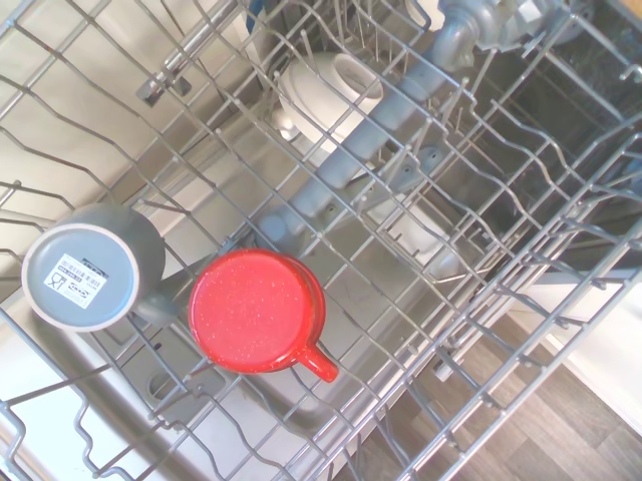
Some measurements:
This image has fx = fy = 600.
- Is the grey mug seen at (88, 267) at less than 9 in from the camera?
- no
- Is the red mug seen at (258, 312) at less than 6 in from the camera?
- no
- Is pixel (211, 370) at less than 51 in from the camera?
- yes
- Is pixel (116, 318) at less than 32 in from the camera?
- yes
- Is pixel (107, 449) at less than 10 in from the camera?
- no
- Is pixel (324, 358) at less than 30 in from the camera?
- yes
